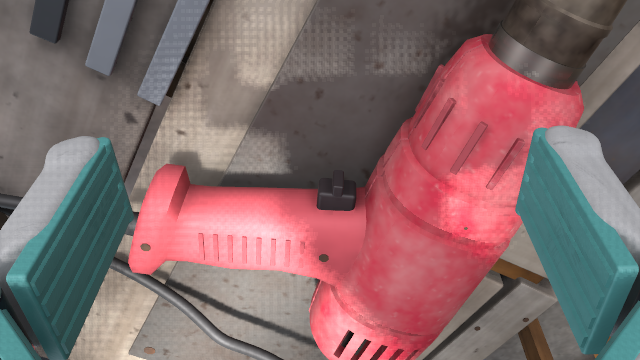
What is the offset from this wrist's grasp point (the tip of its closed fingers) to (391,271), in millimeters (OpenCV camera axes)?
(31, 43, 114)

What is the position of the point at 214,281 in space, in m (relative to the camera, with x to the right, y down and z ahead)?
(-0.065, 0.063, 0.347)

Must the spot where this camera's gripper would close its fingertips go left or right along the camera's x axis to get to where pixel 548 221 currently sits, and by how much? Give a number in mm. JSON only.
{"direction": "right", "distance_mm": 49}

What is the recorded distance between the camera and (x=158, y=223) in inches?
10.05

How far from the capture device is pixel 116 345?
39.1cm

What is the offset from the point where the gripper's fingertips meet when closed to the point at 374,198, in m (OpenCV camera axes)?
(0.024, 0.010, 0.117)

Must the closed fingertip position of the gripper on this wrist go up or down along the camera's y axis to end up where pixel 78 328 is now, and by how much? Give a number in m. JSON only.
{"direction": "down", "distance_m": 0.032}

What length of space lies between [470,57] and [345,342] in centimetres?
16.1

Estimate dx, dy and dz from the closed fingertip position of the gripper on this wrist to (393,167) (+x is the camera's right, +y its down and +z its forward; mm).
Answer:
(32, -4, 108)

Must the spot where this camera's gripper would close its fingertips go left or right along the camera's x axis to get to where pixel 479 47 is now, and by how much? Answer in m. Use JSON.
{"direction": "right", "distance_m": 0.062}

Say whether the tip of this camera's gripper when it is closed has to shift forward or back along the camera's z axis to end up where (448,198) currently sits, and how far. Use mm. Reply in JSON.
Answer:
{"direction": "forward", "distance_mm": 89}

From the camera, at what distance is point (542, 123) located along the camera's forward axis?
0.21 metres

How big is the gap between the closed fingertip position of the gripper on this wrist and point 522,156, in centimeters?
11.1

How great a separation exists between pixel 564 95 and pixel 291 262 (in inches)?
5.51

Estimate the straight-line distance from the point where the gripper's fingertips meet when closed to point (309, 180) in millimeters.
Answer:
165

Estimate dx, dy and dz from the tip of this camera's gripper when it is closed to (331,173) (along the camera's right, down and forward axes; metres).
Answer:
(0.006, -0.002, 0.162)

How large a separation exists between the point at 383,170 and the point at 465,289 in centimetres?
6.6

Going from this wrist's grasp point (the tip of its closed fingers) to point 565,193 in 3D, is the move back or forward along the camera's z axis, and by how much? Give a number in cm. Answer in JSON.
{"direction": "back", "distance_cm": 2.5}

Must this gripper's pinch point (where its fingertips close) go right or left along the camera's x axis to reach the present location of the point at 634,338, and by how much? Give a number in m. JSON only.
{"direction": "right", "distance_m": 0.045}

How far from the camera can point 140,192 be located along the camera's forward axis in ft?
1.02
